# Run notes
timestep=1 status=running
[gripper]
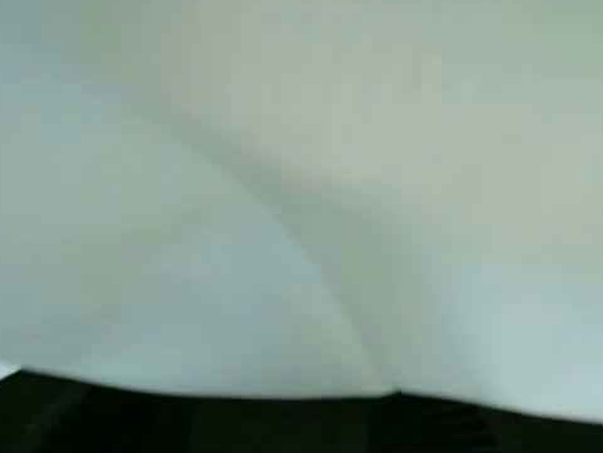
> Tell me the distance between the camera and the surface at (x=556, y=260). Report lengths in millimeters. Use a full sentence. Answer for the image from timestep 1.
The z-distance from the camera to the surface at (x=556, y=260) is 139 millimeters.
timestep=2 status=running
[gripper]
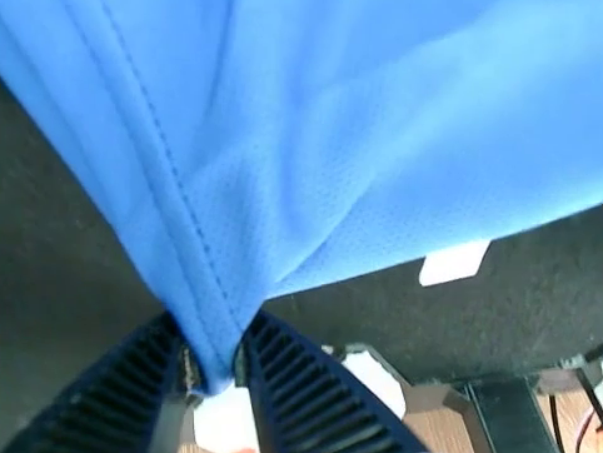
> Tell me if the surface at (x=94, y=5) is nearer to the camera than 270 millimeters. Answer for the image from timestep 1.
yes
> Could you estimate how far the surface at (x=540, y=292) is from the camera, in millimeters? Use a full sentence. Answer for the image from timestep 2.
Seen from the camera, the surface at (x=540, y=292) lies at a depth of 262 millimeters.
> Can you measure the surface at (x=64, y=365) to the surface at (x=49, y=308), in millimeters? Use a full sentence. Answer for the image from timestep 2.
The real-world distance between the surface at (x=64, y=365) and the surface at (x=49, y=308) is approximately 36 millimeters.
